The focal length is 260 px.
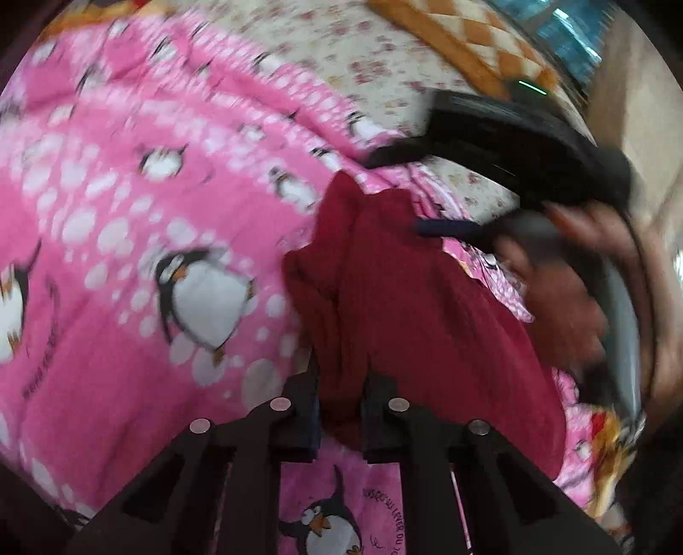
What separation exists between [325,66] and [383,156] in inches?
13.18

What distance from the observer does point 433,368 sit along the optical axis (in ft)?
0.476

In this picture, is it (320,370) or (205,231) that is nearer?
(320,370)

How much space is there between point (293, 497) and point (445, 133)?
7.18 inches

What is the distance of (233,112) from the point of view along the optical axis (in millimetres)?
257

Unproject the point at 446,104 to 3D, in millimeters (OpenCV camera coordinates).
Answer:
(49, -86, 95)

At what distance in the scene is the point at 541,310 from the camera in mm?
105

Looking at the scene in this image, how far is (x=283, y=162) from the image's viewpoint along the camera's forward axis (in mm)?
235

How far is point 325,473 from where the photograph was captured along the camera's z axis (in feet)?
0.319

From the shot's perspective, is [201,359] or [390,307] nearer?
[201,359]

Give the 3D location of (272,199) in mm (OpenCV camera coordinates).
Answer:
(-51, -64, 181)

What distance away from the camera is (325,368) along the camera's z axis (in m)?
0.104

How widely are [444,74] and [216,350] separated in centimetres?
53.3

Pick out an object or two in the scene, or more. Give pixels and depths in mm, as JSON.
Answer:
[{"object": "red garment", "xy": [410, 308], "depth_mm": 159}, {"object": "pink quilt", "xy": [128, 256], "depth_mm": 92}]

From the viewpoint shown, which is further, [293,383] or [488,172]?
[488,172]

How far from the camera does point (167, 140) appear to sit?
0.153 m

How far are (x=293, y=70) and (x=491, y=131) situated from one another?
355 millimetres

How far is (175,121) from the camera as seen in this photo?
0.172 meters
